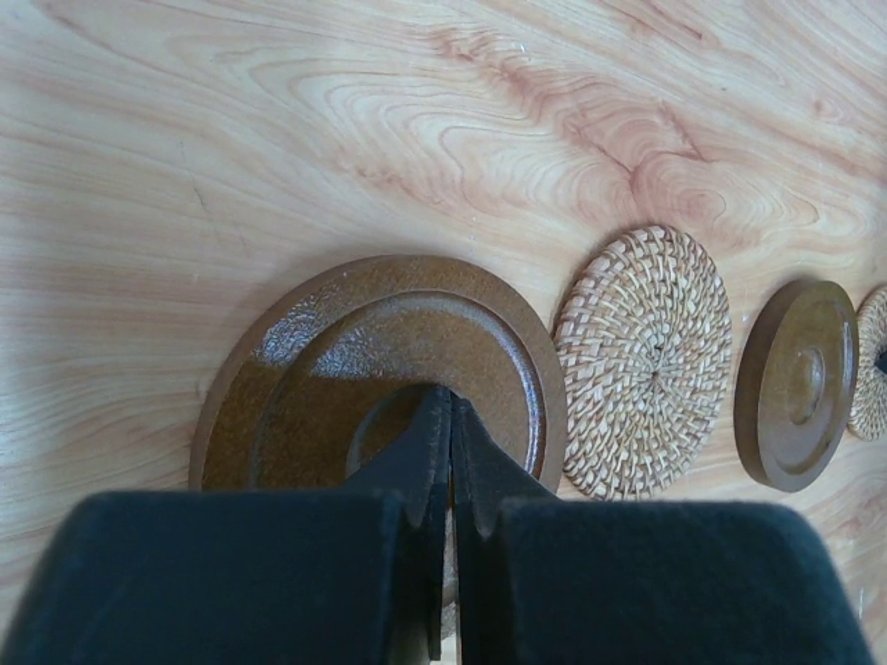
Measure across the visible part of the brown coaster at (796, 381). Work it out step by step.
Physical size ≈ 10.3 cm
Edges: (775, 487), (816, 282)
Size in the image = √((816 - 775)² + (487 - 282)²) = 209 px
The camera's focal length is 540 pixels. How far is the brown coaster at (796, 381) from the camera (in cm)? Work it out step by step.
Depth = focal length · physical size / size in the image = 540 · 10.3 / 209 = 26.6 cm
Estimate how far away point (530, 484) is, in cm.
8.6
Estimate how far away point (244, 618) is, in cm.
3.0
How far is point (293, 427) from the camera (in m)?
0.125
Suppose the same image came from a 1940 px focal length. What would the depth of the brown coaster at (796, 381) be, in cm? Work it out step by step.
Depth = focal length · physical size / size in the image = 1940 · 10.3 / 209 = 95.6 cm
